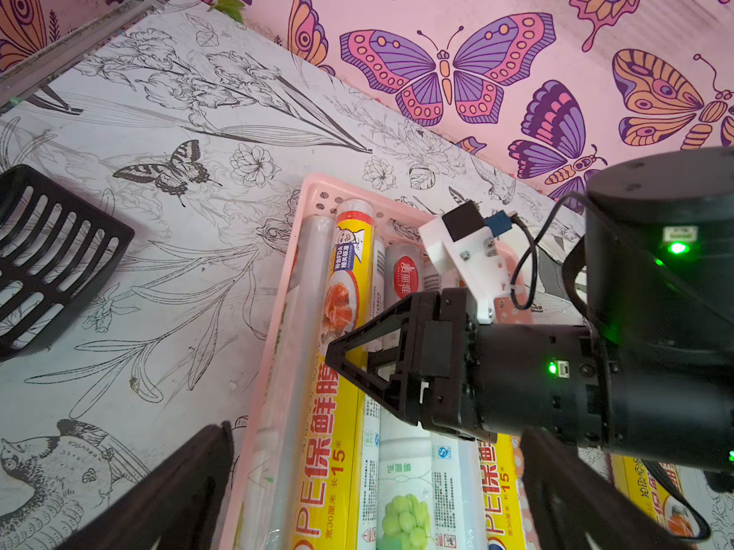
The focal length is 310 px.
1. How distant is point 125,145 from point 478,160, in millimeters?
Around 531 millimeters.
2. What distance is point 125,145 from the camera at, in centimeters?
Looks like 31.9 centimeters.
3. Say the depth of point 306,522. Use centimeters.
Maybe 17.9 centimeters.
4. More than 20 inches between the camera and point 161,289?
No
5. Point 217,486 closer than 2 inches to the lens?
No
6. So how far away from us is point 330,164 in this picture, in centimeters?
Looks like 41.8 centimeters.
